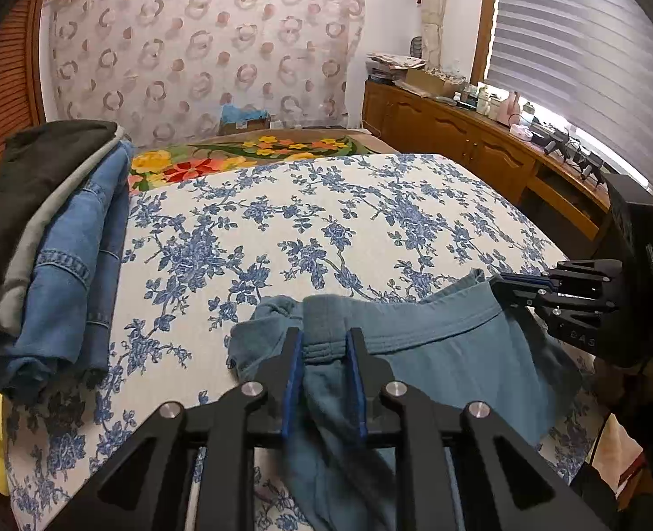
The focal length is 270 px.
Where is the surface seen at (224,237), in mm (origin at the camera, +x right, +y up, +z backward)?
(-96, 26, -242)

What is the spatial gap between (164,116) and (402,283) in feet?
6.566

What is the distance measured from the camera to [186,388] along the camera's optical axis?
0.142m

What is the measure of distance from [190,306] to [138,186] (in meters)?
0.952

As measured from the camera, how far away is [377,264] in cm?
23.6

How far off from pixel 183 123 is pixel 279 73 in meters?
0.773

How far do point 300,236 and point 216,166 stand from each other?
904mm

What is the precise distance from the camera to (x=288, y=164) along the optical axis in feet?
1.174

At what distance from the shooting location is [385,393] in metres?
0.074

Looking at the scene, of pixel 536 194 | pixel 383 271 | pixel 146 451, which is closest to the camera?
pixel 146 451

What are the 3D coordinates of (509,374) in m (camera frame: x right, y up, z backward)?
(0.123, -0.073, -0.142)

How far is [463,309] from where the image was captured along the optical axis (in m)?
0.174

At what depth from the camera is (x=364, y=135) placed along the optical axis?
1378 mm

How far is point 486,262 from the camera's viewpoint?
0.834ft

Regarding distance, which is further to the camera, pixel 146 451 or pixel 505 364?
pixel 505 364

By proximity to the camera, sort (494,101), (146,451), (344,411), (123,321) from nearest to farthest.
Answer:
(146,451) → (344,411) → (123,321) → (494,101)

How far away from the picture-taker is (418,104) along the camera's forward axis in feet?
4.906

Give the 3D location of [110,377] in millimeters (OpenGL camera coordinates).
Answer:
(-150, -77, -133)

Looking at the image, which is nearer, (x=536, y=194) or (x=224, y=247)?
(x=224, y=247)

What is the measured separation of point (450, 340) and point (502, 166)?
54.08 inches

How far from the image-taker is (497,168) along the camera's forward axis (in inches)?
44.89

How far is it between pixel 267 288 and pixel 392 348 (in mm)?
107

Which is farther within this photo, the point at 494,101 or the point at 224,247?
the point at 494,101
